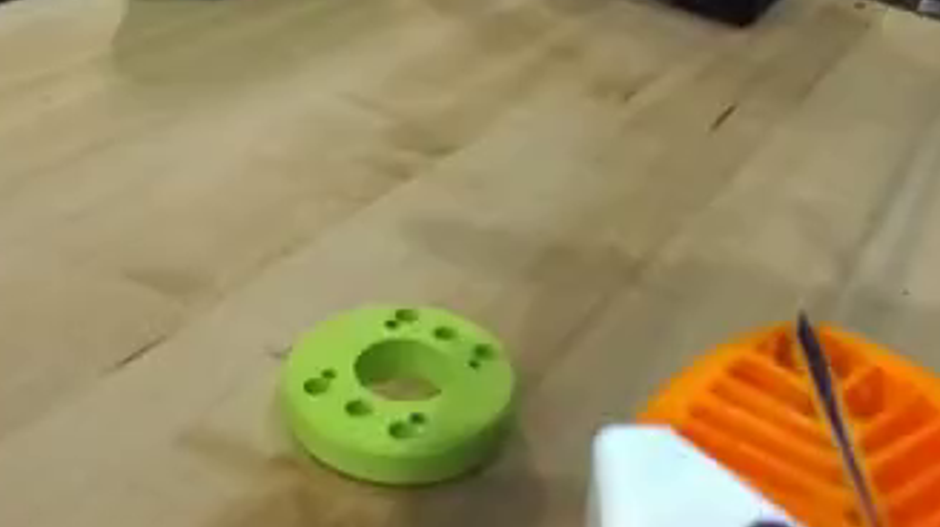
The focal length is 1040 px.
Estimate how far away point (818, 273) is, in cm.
54.9
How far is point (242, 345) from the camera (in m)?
0.436
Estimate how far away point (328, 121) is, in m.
0.607
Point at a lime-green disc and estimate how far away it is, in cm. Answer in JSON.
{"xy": [399, 382], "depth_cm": 42.3}
